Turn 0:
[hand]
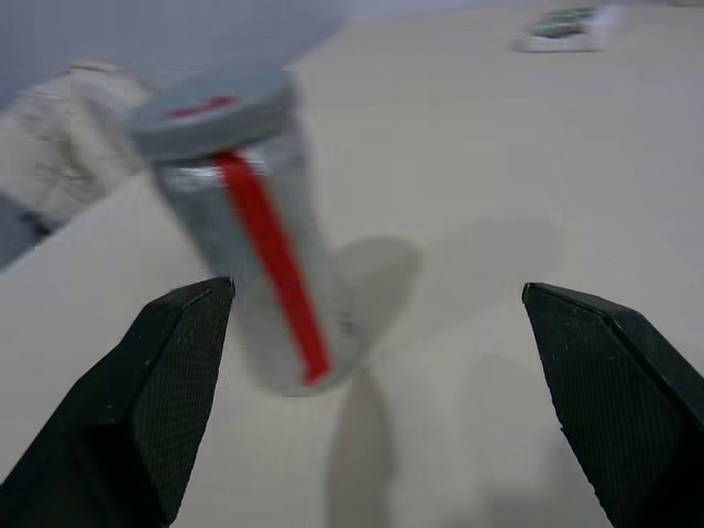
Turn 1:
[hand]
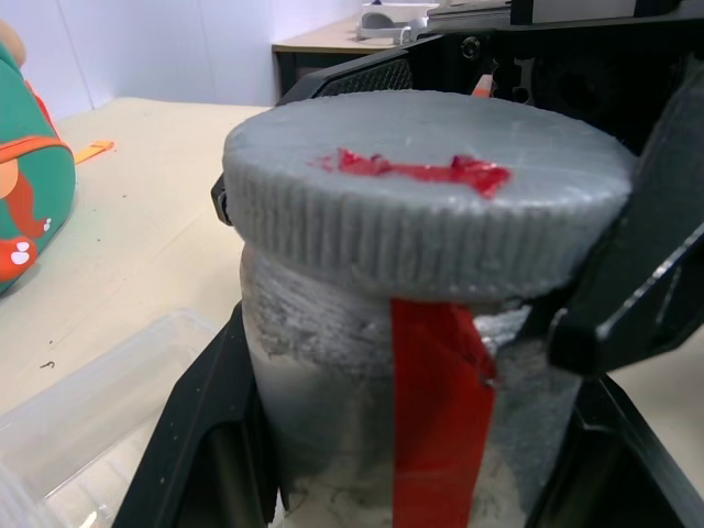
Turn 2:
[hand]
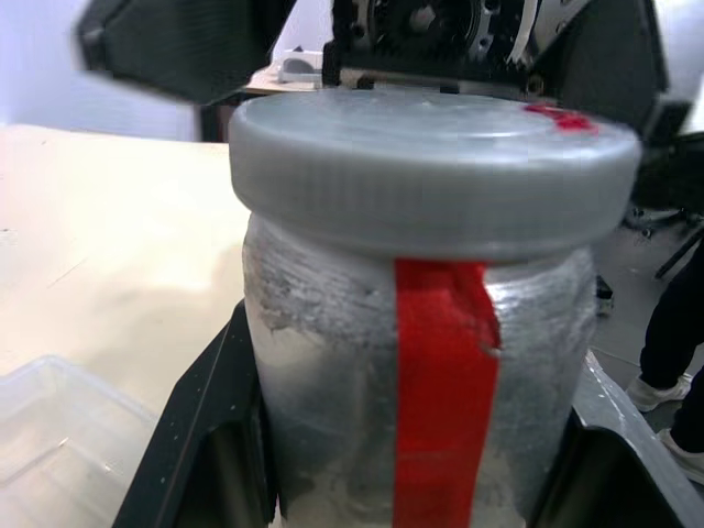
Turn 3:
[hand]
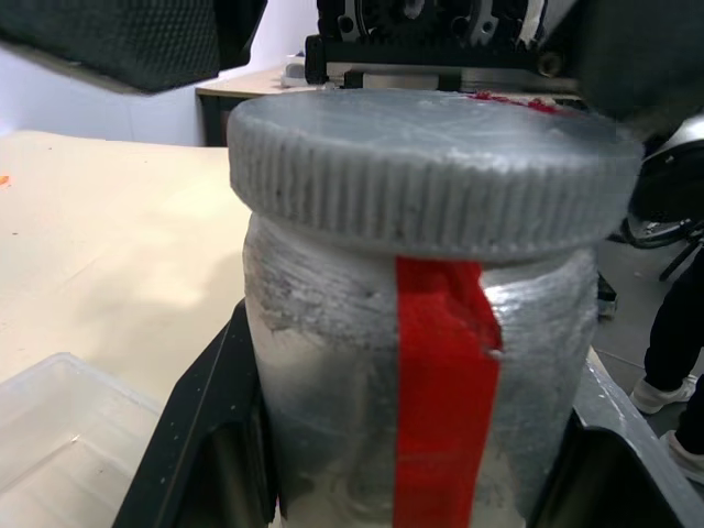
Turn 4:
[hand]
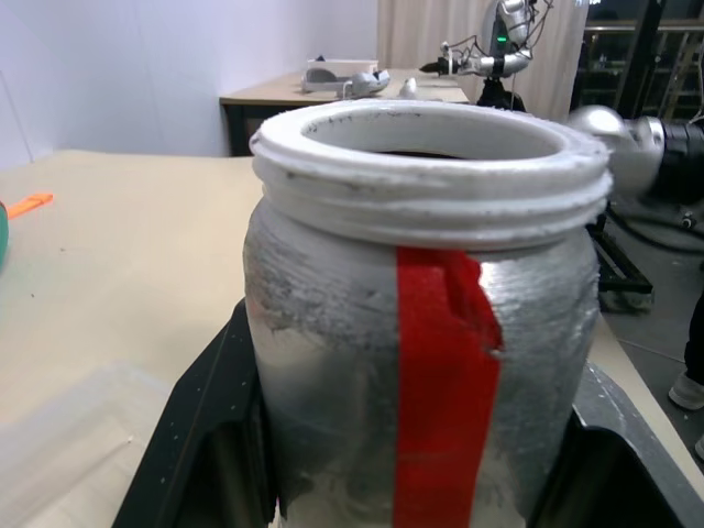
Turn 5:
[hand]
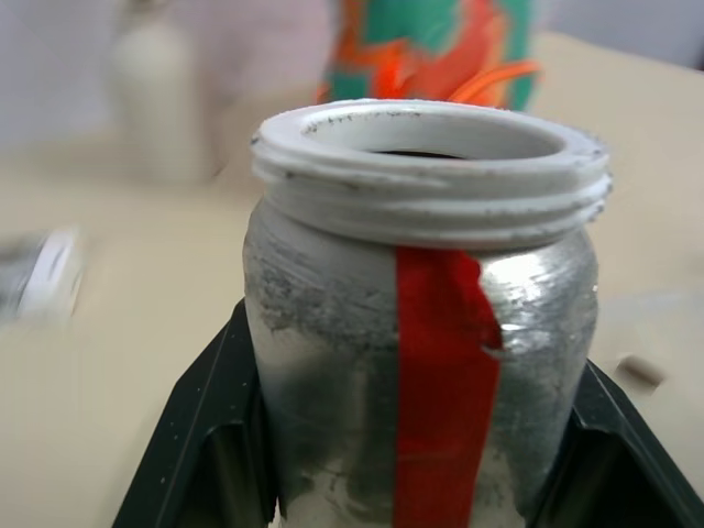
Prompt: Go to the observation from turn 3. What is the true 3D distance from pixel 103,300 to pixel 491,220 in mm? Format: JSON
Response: {"answer_mm": 344}

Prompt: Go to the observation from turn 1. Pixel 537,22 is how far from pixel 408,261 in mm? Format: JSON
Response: {"answer_mm": 78}

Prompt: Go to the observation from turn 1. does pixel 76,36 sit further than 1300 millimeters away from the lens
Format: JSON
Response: {"answer": false}

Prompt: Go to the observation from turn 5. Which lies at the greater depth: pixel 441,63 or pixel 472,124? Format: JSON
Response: {"answer": "pixel 441,63"}

